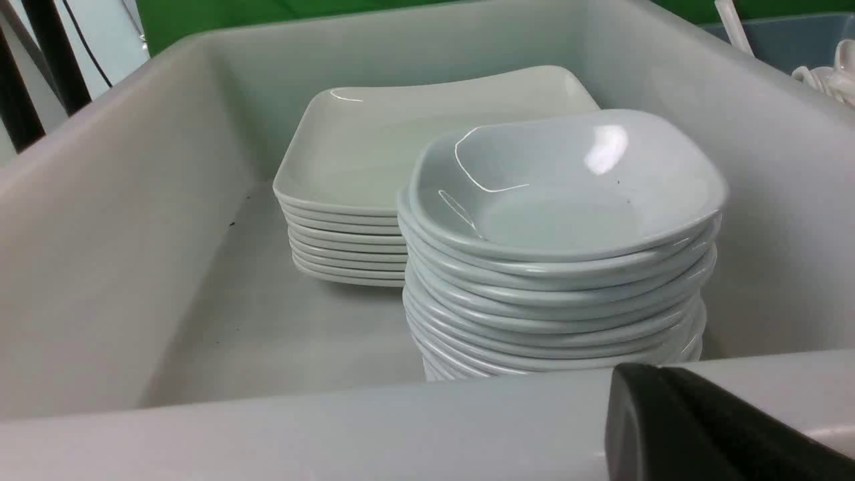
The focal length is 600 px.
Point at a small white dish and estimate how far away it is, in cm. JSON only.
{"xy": [586, 186], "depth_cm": 28.0}
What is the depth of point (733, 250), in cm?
32.2
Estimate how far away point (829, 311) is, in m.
0.25
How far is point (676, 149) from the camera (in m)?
0.26
